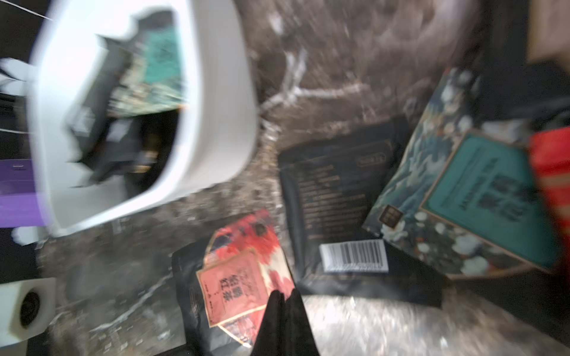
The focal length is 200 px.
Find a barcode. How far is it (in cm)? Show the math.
Position in the image: (353, 256)
Opposite edges: (321, 259), (385, 255)
Size in the image = √((385 - 321)² + (259 - 255)²) = 64 px
Real size ≈ 3.6 cm
Depth = focal length × real size / size in the image = 200 × 3.6 / 64 = 11.2 cm
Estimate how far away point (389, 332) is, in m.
0.111
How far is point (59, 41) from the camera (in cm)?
17.8
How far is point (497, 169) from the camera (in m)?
0.083
